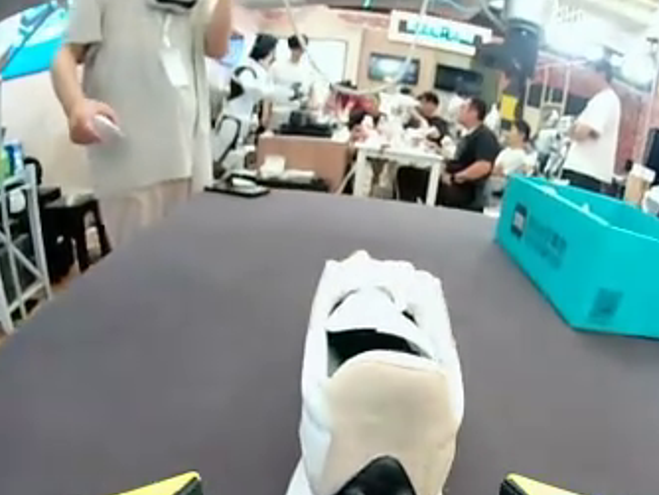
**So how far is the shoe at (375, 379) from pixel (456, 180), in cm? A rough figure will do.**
299 centimetres.

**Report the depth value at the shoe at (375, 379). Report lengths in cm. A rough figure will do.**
15 centimetres.

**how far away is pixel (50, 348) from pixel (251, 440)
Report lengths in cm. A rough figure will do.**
24 centimetres.

